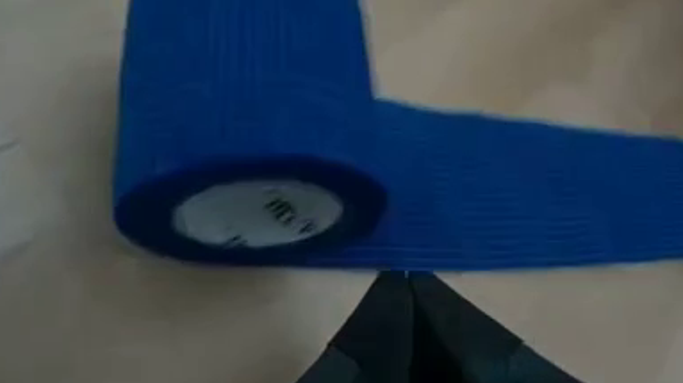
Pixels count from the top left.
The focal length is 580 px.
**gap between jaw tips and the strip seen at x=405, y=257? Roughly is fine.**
About 0.04 meters straight-line.

